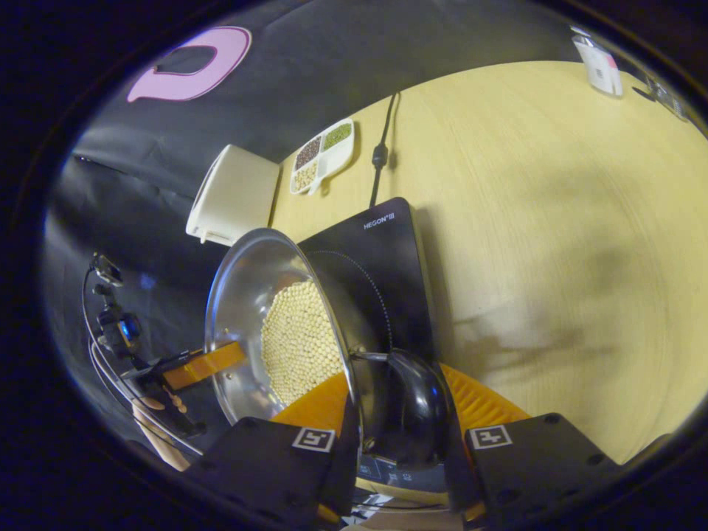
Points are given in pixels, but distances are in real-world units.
spatial distance point 332,188 to point 247,251 = 18 cm
point 532,400 camera range = 13 cm
additional distance point 200,279 beyond point 332,188 = 27 cm
which nearer point 247,251 or point 493,269 = point 493,269
true distance point 493,269 to point 566,161 = 16 cm
